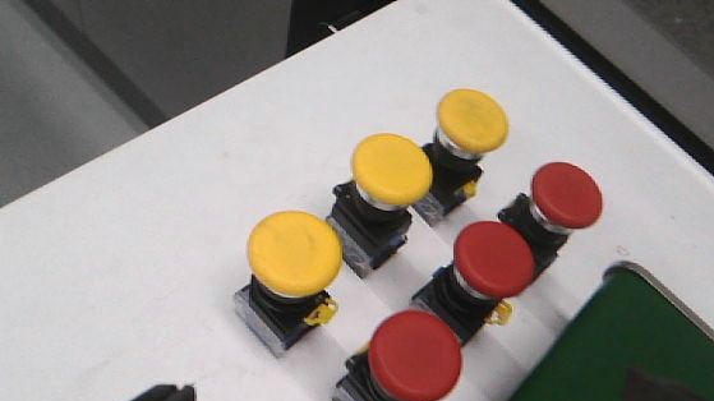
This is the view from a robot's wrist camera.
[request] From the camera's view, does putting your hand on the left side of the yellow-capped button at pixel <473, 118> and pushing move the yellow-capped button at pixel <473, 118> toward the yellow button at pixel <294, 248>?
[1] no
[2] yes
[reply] [1] no
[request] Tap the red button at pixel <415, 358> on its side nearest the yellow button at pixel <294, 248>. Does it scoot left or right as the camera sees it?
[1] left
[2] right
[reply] [2] right
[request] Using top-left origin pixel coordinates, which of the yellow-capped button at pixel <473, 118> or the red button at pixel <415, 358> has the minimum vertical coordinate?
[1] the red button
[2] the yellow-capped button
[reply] [2] the yellow-capped button
